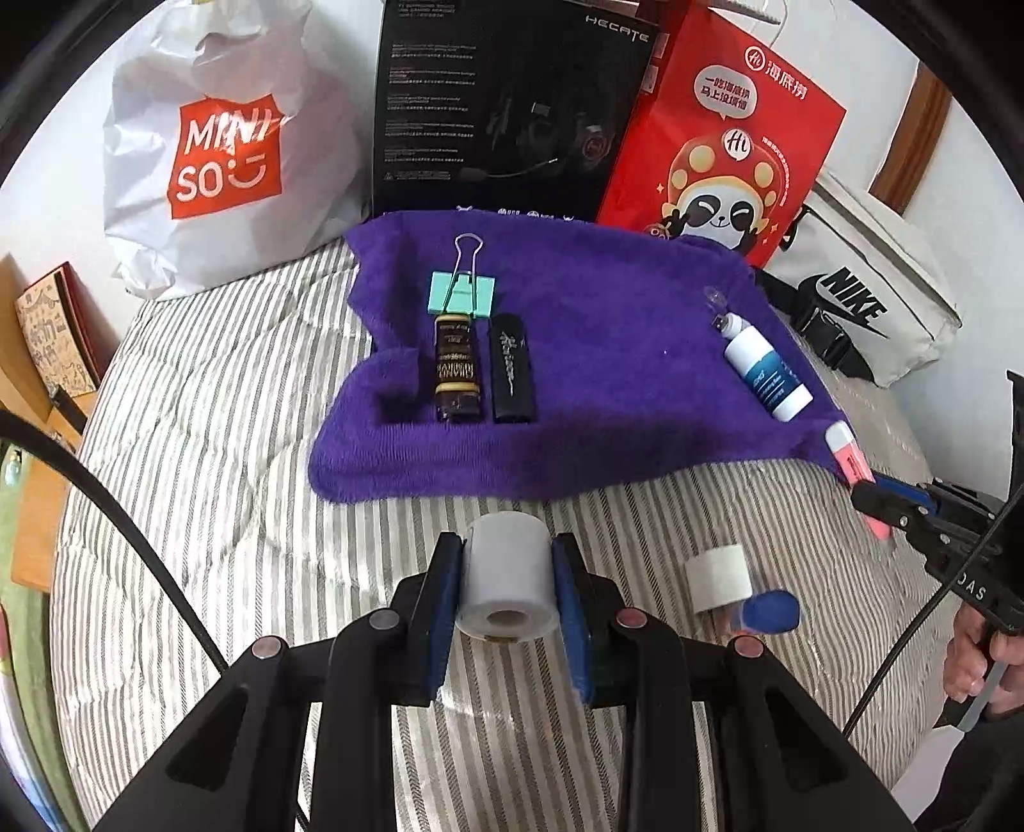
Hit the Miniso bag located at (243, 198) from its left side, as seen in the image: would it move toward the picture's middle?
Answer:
Yes.
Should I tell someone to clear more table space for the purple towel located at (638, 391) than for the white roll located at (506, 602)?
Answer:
Yes.
